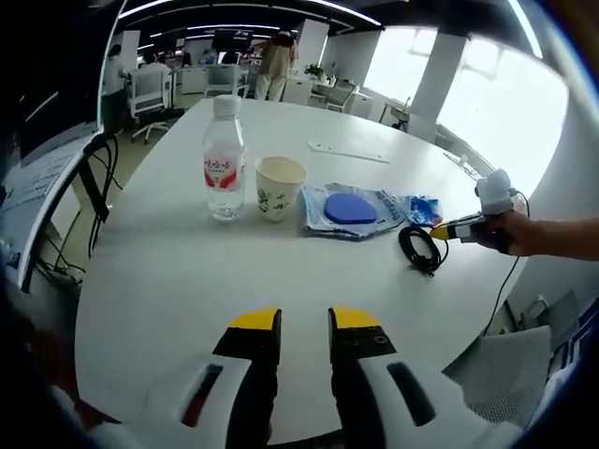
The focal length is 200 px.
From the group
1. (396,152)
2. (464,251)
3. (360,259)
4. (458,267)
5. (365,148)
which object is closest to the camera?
(360,259)

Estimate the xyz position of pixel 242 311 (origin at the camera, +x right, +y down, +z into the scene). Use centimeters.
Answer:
(-7.0, 9.8, 19.7)

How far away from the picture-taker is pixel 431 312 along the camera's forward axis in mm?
240

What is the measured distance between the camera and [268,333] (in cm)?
8.3

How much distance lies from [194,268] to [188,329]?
0.260 feet

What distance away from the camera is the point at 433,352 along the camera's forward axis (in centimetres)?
19.2

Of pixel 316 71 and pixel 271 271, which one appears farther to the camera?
pixel 316 71

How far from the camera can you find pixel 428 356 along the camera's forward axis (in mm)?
187

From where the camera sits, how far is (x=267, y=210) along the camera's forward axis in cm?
28.8

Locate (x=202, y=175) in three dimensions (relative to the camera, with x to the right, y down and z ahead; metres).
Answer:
(-0.203, -0.095, 0.345)

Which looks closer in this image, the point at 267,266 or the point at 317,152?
the point at 267,266

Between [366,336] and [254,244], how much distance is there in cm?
21.1

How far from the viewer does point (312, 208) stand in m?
0.33

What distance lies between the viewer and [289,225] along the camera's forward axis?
0.30 metres

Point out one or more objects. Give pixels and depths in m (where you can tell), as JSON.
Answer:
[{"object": "blue tissue pack", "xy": [421, 208], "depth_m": 0.419}, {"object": "water bottle", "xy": [223, 159]}, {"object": "white round table", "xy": [187, 271], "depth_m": 0.209}, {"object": "paper cup", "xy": [277, 186], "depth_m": 0.250}, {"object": "thin white strip", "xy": [348, 151], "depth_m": 0.585}, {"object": "coiled black cable", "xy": [418, 247]}]

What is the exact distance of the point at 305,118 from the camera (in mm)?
759

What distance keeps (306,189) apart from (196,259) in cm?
21.7

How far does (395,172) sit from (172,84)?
3.84 metres
